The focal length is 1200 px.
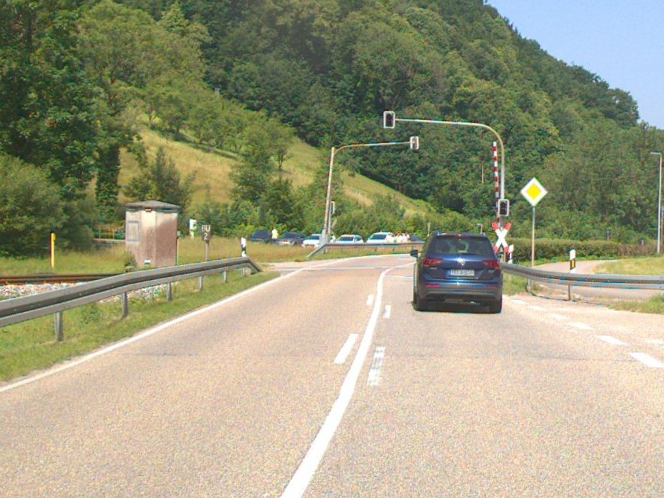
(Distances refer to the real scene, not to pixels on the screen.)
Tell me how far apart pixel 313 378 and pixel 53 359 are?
357 centimetres

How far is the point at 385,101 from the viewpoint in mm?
48852

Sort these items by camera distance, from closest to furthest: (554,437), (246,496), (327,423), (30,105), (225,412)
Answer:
(246,496) → (554,437) → (327,423) → (225,412) → (30,105)

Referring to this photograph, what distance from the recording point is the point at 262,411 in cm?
1090

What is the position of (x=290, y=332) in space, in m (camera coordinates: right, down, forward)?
(-0.64, 1.26, 19.29)

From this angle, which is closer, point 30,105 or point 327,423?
point 327,423

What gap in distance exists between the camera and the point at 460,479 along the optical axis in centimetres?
780

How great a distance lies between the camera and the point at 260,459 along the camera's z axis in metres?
8.53

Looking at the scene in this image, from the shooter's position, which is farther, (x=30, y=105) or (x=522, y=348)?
(x=30, y=105)

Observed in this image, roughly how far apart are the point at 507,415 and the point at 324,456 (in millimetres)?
2444

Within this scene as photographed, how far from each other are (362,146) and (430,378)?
52471mm

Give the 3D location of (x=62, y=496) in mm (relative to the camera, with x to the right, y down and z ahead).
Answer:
(-1591, 1408, 7458)

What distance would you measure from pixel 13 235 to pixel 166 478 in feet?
172

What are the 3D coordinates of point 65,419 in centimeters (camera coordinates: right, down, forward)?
(-223, 137, 1059)

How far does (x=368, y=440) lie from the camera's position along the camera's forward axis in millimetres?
9369

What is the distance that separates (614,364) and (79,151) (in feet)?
192

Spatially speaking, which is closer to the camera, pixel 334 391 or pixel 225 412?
pixel 225 412

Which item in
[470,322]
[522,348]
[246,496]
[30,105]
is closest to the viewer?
[246,496]

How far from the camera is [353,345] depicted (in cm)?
1741

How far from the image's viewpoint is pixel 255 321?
844 inches

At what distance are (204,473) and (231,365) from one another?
6.56 m

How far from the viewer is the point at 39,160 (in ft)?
231

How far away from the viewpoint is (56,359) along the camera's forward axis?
49.4 ft
